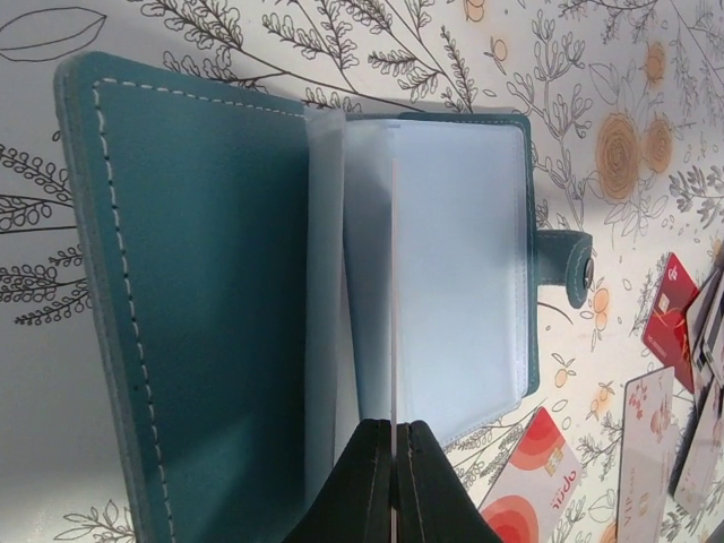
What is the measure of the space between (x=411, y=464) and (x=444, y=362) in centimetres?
7.6

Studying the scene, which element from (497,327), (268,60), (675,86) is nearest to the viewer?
(268,60)

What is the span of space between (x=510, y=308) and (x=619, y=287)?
0.10 meters

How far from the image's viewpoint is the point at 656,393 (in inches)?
10.15

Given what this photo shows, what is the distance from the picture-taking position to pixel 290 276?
0.12m

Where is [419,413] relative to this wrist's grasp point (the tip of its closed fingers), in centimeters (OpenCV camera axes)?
(1.0, 0.8, 4.8)

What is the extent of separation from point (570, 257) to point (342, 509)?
114 mm

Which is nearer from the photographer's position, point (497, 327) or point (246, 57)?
point (246, 57)

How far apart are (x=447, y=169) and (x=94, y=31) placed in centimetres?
9.0

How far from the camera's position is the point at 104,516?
0.11 metres

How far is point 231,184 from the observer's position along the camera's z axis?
0.344ft

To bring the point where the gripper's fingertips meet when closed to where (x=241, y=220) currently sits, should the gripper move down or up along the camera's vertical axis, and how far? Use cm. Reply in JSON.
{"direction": "up", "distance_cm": 4.5}

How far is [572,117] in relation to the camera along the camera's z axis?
0.19 metres

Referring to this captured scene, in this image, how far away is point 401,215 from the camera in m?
0.13

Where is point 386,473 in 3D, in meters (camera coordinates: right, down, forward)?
(0.004, 0.030, 0.074)

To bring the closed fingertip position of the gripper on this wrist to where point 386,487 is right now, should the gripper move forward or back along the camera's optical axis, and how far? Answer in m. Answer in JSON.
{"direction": "back", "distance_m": 0.024}

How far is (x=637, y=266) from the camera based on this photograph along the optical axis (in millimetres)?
235

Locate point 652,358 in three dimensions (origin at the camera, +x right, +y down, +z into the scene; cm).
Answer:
(15.5, 4.6, 25.3)

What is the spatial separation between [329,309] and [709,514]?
1.190 ft

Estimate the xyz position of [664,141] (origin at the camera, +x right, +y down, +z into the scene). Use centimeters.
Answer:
(15.5, -6.6, 24.1)

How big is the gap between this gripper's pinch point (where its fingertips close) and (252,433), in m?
0.04

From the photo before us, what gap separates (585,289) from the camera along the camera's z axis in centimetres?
14.7

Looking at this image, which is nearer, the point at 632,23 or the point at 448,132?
the point at 448,132

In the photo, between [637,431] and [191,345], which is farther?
[637,431]

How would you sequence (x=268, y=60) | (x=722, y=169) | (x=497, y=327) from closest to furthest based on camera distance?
(x=268, y=60), (x=497, y=327), (x=722, y=169)

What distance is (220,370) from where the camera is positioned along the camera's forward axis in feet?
0.34

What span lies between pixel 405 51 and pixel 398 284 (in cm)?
6.9
